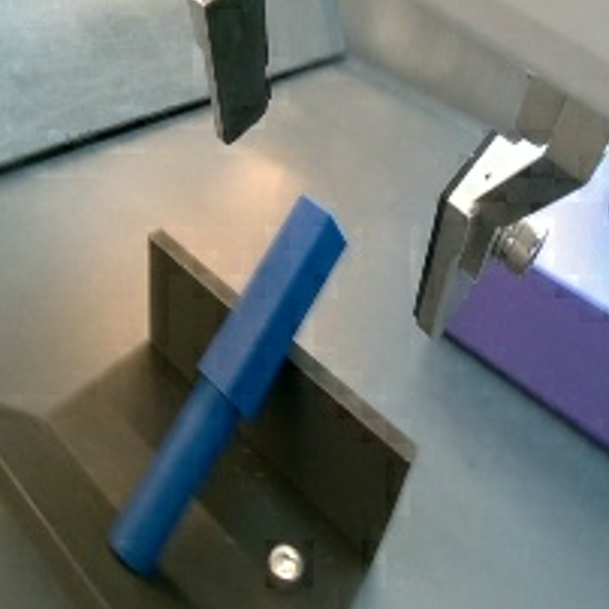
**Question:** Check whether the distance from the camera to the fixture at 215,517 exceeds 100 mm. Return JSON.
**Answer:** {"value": true}

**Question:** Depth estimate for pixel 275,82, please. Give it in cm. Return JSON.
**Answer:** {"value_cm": 47.0}

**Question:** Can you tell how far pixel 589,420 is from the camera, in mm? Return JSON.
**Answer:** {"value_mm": 235}

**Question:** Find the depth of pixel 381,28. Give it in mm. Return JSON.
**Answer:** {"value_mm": 537}

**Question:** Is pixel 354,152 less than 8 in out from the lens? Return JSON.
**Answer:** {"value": false}

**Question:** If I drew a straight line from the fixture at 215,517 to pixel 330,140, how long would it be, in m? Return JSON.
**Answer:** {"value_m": 0.297}

